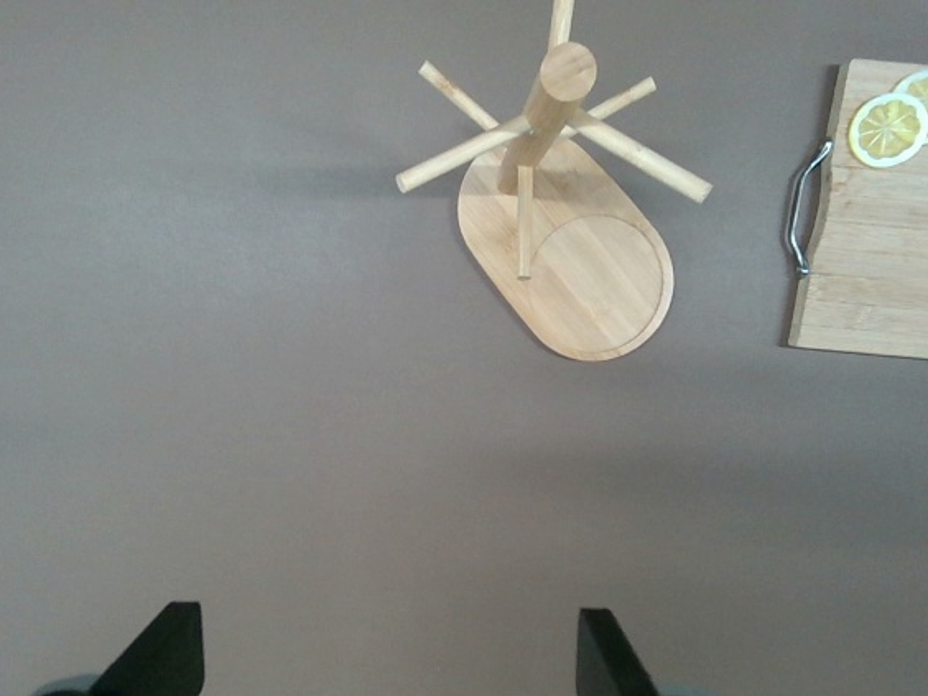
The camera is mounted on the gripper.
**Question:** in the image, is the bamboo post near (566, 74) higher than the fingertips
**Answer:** yes

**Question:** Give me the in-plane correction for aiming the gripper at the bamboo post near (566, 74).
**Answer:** right: 2.7 inches, then up: 7.7 inches

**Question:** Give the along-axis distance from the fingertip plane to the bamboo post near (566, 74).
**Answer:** roughly 5.2 inches

